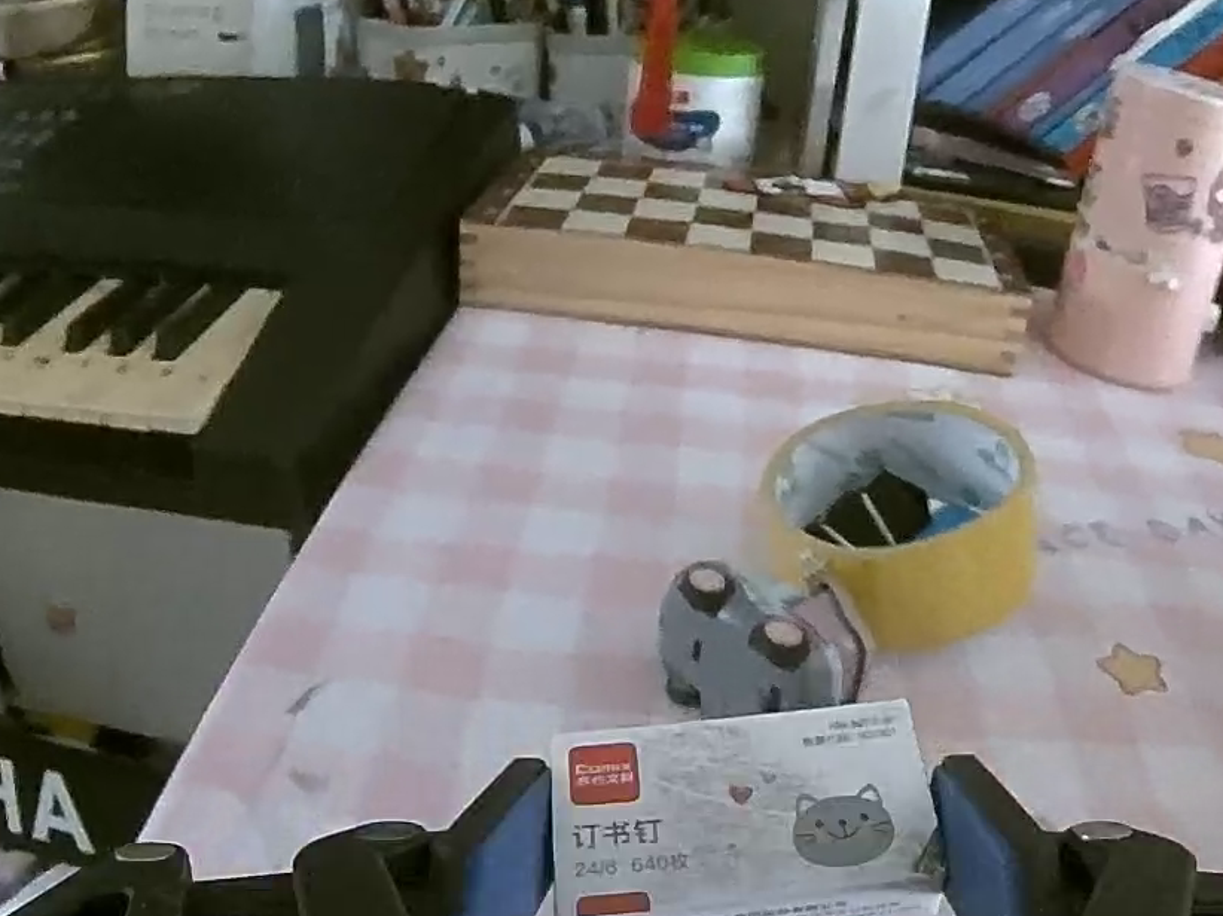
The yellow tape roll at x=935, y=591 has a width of 3.4 in.
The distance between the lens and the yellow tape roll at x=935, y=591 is 13.5 in.
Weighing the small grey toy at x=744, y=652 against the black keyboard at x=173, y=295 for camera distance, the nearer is the small grey toy.
